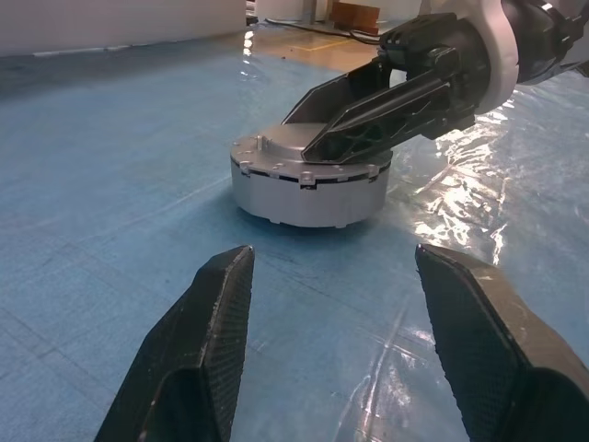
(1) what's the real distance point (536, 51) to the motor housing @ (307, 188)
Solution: 5.4 inches.
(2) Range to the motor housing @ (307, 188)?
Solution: 6.8 inches.
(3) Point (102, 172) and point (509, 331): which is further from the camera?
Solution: Point (102, 172).
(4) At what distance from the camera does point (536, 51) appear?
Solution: 7.1 inches.
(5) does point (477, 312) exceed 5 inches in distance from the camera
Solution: No.
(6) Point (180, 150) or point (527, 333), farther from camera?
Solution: Point (180, 150).
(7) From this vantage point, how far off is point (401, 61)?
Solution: 7.6 inches.
